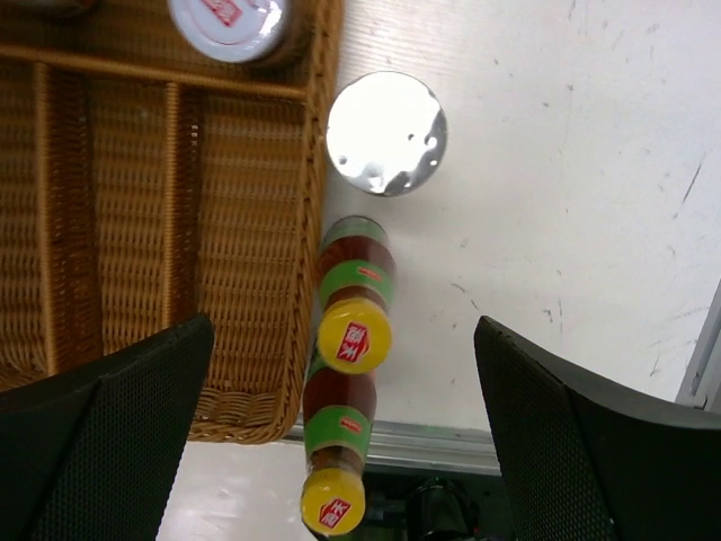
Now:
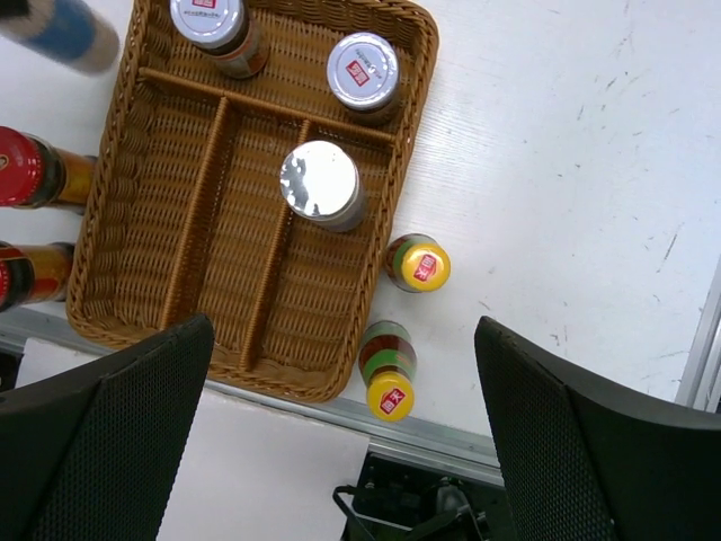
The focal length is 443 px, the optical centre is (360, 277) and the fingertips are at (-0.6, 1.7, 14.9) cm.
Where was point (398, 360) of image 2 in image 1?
[344, 428]
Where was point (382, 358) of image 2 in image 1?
[324, 430]
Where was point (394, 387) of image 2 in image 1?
[335, 497]
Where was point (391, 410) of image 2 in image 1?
[335, 524]
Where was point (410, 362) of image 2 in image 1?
[364, 415]
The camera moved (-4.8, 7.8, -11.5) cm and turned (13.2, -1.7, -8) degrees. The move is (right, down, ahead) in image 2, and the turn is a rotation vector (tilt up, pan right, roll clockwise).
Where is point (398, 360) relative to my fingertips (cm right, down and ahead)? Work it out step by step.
Same point in image 1: (344, 428)
Lens distortion: small
Corrected for the turn = (344, 428) rotated by (-13.2, 1.7, 8) degrees = (325, 550)
Shift in y = 550 - 360 = 190 px
Pixels from centre = 550 - 277 = 273 px
Depth = (focal length * move down - pixels from centre * move ahead) / shift = (443 * 7.8 - 273 * (-11.5)) / 190 = (3455.4 - (-3139.5)) / 190 = 6594.9 / 190 = 34.7 cm
Right of the camera = (x - centre x) * depth / focal length = (398 - 360) * 34.7 / 443 = 3.0 cm
Down from the camera = (y - centre y) * depth / focal length = (360 - 277) * 34.7 / 443 = 6.5 cm
Offset = (right, down, depth) - fingertips = (3.0, 6.5, 34.7) - (-0.6, 1.7, 14.9) = (3.6, 4.8, 19.8) cm
If I closed now, would that point be between the fingertips? no
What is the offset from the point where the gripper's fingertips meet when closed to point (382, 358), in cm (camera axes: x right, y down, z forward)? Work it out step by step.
Same point in image 1: (324, 430)
Lens distortion: small
Corrected for the turn = (324, 430) rotated by (-13.2, 1.7, 8) degrees = (303, 549)
Shift in y = 549 - 358 = 191 px
Pixels from centre = 549 - 277 = 272 px
Depth = (focal length * move down - pixels from centre * move ahead) / shift = (443 * 7.8 - 272 * (-11.5)) / 191 = (3455.4 - (-3128)) / 191 = 6583.4 / 191 = 34.5 cm
Right of the camera = (x - centre x) * depth / focal length = (382 - 360) * 34.5 / 443 = 1.7 cm
Down from the camera = (y - centre y) * depth / focal length = (358 - 277) * 34.5 / 443 = 6.3 cm
Offset = (right, down, depth) - fingertips = (1.7, 6.3, 34.5) - (-0.6, 1.7, 14.9) = (2.3, 4.6, 19.6) cm
If I closed now, would that point be between the fingertips? no
